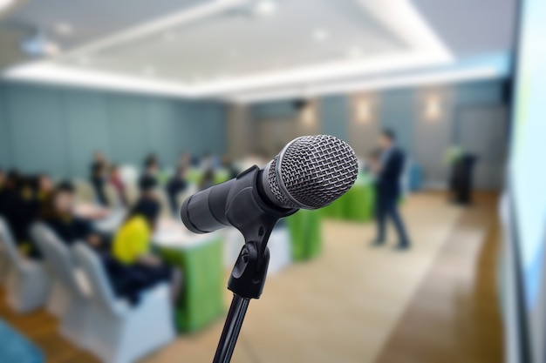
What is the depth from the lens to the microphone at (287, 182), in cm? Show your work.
Opposite edges: (192, 232), (349, 144)
True size parallel to the image plane ≈ 24.1 cm
Size in the image = √((349 − 192)² + (232 − 144)²) = 180 px
Focal length ≈ 320 px
Depth = focal length × true size / size in the image = 320 × 24.1 / 180 = 42.8 cm
